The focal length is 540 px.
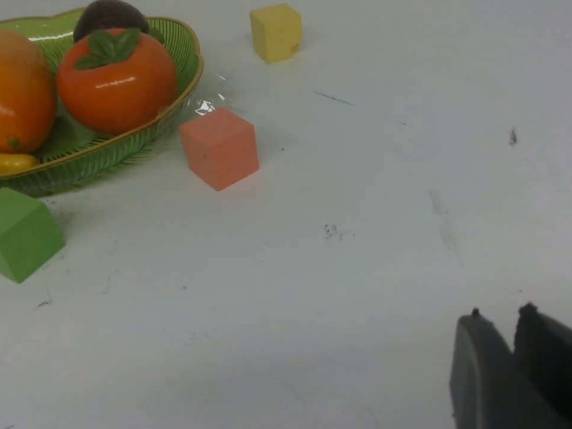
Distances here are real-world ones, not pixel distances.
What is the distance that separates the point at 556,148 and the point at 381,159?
4.64 inches

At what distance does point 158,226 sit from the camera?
0.34 meters

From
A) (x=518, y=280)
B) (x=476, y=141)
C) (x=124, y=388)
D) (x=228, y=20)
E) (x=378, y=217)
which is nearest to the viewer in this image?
(x=124, y=388)

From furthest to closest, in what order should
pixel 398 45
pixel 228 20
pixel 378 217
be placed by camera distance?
pixel 228 20, pixel 398 45, pixel 378 217

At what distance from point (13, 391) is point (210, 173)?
6.56 inches

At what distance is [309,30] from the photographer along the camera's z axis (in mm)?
546

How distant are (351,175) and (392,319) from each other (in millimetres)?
121

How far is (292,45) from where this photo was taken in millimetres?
492

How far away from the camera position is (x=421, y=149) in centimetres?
37.8

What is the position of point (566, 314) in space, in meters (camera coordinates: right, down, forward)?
(0.138, 0.049, 0.264)

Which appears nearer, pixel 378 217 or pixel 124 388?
pixel 124 388

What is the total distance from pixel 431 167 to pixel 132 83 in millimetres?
208

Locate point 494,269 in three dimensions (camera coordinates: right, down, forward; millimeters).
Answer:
(112, 30, 290)

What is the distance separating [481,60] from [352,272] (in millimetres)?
275

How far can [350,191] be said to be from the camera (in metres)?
0.35

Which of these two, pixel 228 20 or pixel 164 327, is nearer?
pixel 164 327

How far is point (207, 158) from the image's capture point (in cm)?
34.4

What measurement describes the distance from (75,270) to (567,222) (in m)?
0.28

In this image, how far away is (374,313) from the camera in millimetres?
274

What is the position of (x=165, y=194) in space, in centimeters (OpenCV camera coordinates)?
(-8.0, -1.3, 36.0)

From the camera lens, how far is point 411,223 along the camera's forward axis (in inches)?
12.66

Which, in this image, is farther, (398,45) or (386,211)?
(398,45)

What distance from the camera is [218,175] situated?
35.1cm
